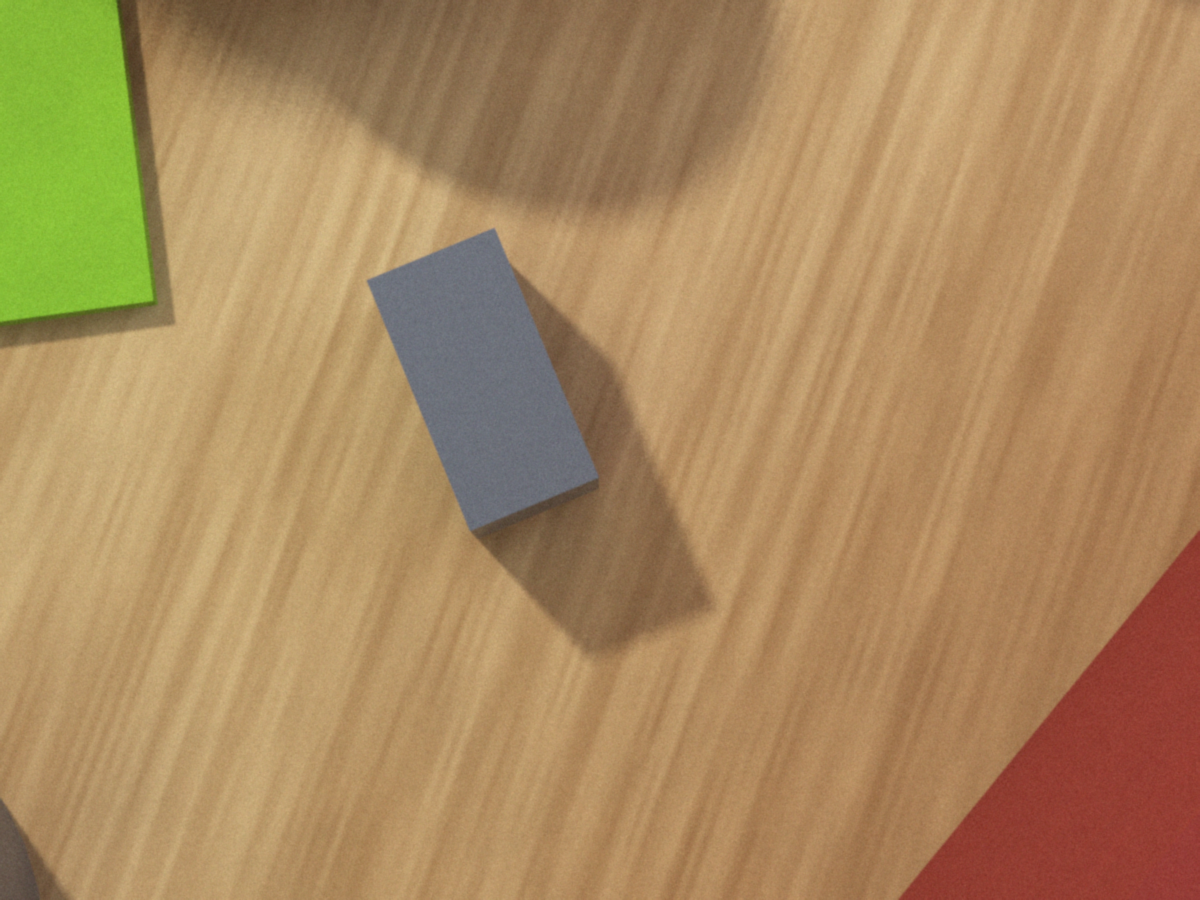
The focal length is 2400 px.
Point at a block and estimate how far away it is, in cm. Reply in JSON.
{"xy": [484, 383], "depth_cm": 36.0}
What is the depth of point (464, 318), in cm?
36.1
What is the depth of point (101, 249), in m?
0.381
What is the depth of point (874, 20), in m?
0.389
